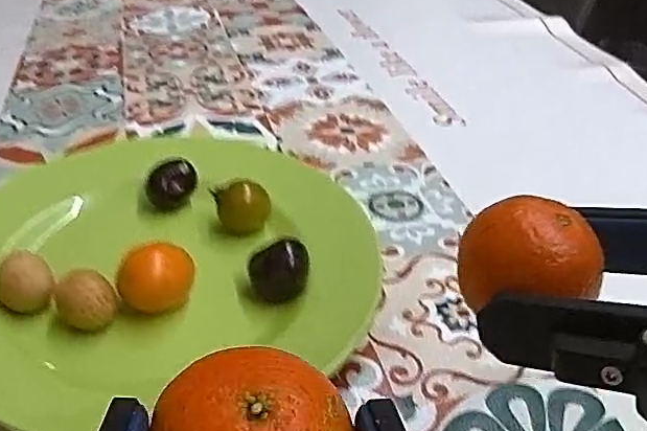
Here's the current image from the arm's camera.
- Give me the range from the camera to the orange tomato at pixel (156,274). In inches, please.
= 11.0
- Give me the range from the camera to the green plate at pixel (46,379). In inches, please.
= 10.1
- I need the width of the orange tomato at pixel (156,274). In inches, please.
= 1.3
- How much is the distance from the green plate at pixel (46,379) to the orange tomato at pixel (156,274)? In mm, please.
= 66
